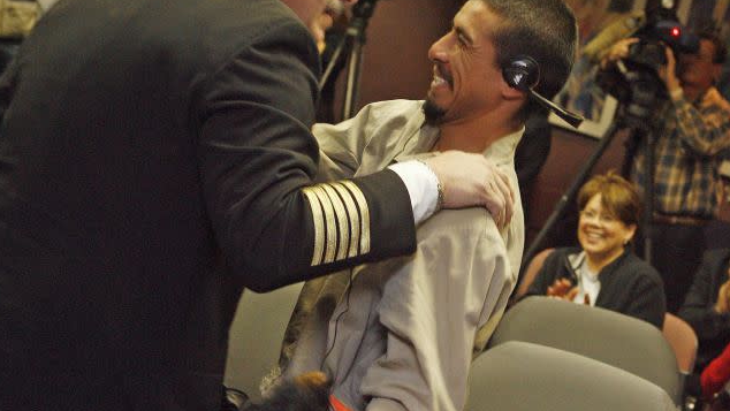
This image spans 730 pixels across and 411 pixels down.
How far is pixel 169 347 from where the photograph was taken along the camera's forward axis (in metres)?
1.53

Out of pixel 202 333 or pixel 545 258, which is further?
pixel 545 258

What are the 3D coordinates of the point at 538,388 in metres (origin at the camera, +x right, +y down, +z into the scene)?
(0.31, 0.33, 2.21)

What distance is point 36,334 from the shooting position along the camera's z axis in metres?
1.53

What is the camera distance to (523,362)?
2.25m

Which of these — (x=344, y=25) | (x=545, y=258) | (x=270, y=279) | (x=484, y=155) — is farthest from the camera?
(x=344, y=25)

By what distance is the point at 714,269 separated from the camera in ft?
15.9

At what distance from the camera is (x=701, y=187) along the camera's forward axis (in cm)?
512

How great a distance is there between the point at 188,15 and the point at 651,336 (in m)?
2.07

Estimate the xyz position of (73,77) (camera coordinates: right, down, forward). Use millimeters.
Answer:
(-355, -156, 1524)

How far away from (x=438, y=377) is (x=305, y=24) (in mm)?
486

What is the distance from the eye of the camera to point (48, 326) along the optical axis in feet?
5.01

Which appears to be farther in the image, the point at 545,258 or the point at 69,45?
the point at 545,258

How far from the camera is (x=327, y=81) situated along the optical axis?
20.7 feet

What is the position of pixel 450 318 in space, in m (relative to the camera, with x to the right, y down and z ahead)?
(0.11, 0.14, 1.56)

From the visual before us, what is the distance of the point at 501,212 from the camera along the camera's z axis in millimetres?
1565

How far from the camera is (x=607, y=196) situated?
4285 mm

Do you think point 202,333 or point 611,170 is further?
point 611,170

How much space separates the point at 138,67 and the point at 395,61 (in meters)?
6.94

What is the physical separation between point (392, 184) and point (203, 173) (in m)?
0.23

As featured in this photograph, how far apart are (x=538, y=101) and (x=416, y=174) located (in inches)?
10.2

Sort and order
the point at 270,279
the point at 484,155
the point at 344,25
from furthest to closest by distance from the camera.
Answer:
the point at 344,25 > the point at 484,155 > the point at 270,279

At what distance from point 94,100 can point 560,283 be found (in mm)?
2953
